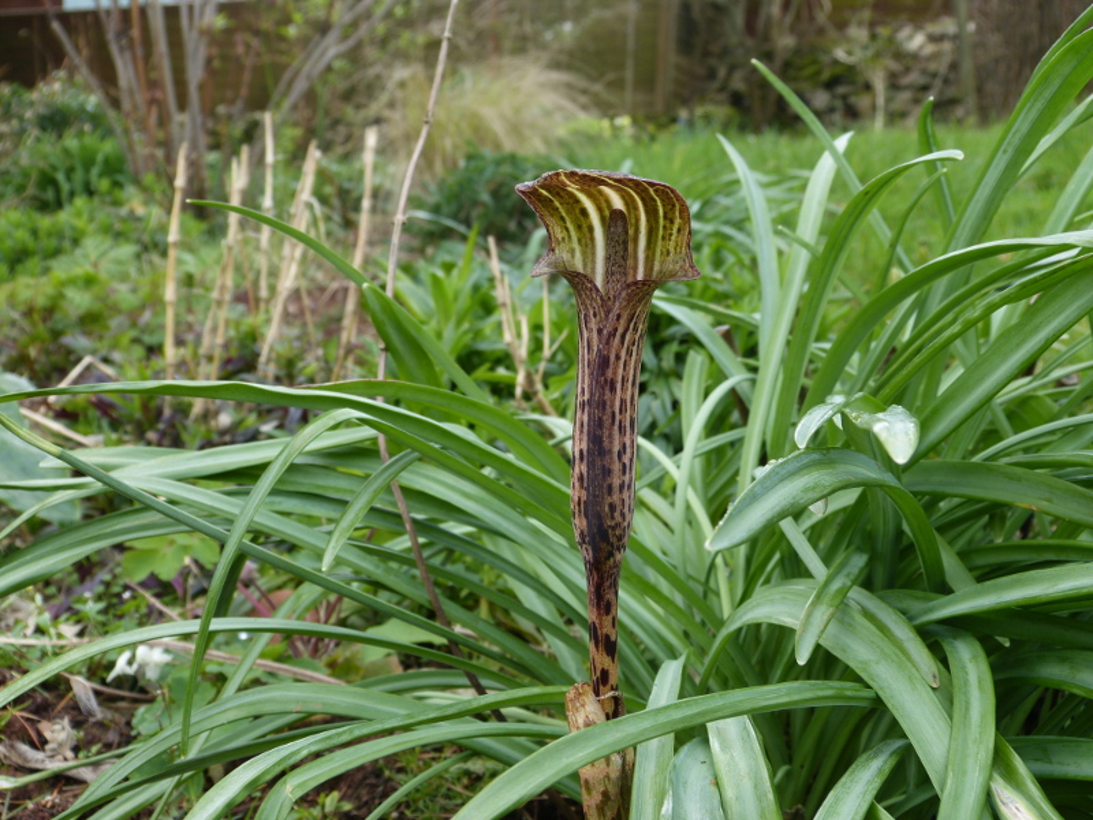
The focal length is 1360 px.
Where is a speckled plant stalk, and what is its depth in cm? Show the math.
Pixel: (611, 327)
Opposite edges: (607, 716), (611, 175)
Size in the image = √((611 − 607)² + (716 − 175)²) = 541 px
True size ≈ 22.0 cm
Distance from the camera = focal length × true size / size in the image = 1360 × 22.0 / 541 = 55.3 cm
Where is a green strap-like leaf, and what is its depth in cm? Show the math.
Pixel: (817, 485)
Opposite edges: (743, 494), (924, 513)
Size in the image = √((924 − 743)² + (513 − 494)²) = 182 px
True size ≈ 7.2 cm
Distance from the camera = focal length × true size / size in the image = 1360 × 7.2 / 182 = 53.8 cm
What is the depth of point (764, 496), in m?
0.537
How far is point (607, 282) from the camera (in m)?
0.550
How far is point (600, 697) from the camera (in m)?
0.581
